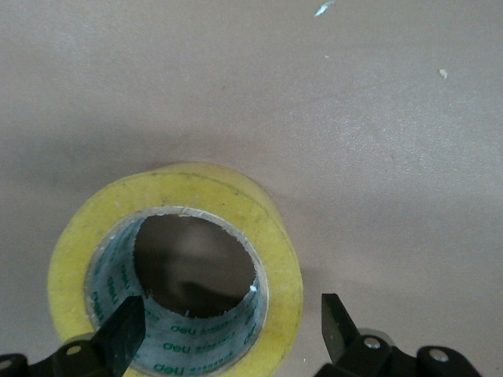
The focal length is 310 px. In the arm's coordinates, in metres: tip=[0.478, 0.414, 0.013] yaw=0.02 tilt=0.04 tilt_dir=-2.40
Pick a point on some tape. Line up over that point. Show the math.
Tape: pixel (247, 341)
Going straight down, the gripper lands at: (234, 294)
Gap right in the image: about 0.008 m
Gap up in the image: about -0.004 m
Image right, in the arm's axes = (cos(yaw), sin(yaw)) = (cos(0.02), sin(0.02)) = (1.000, 0.020)
Image up, in the arm's axes = (-sin(yaw), cos(yaw)) = (-0.020, 1.000)
Move = gap right * image right + gap up * image up = 0.008 * (1.000, 0.020) + (-0.004) * (-0.020, 1.000) = (0.008, -0.004) m
New position = tip + move = (0.478, 0.414) + (0.008, -0.004) = (0.486, 0.410) m
Distance to move = sqrt(0.008^2 + (-0.004)^2) = 0.009 m
Lined up already (within 0.02 m)? 0.009 < 0.02, so yes
